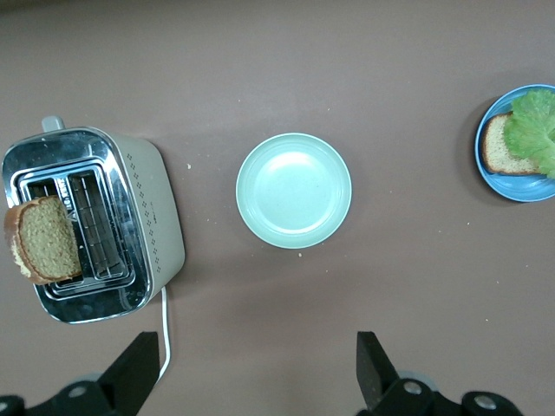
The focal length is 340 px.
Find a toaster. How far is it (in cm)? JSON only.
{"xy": [108, 178], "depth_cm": 41.3}
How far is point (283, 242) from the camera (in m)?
0.596
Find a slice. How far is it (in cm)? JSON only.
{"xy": [41, 242], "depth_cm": 39.8}
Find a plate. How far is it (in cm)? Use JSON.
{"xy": [293, 191], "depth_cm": 59.5}
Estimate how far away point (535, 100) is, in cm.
56.2
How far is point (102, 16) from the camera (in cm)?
56.3
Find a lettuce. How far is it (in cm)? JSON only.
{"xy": [529, 133], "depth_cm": 55.2}
